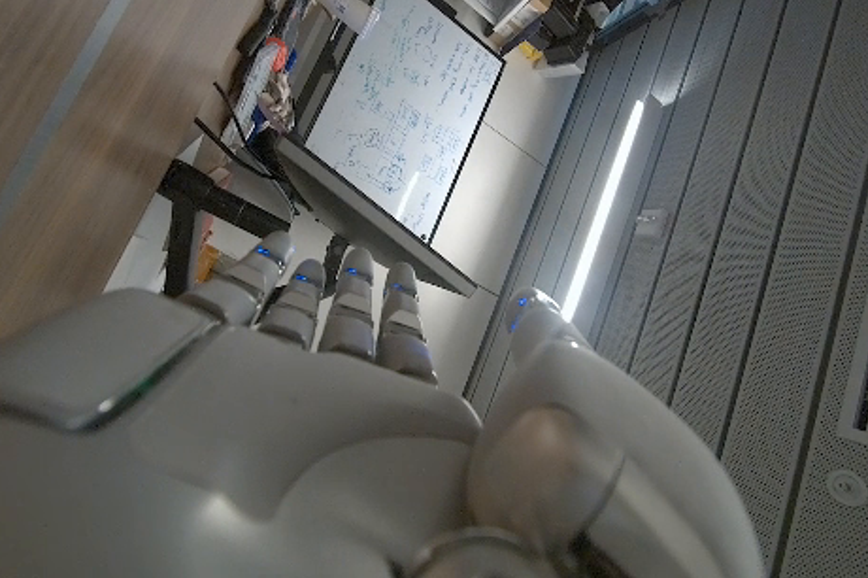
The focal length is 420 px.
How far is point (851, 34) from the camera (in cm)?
150.6
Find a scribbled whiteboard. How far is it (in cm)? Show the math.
Pixel: (395, 125)
Edges: (339, 71), (473, 137)
Apparent size = √((473 - 339)² + (137 - 71)²) = 149 px
Physical size ≈ 78.2 cm
Depth = focal length · physical size / apparent size = 420 · 78.2 / 149 = 220.4 cm
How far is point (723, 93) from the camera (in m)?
1.902
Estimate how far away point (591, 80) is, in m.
2.962
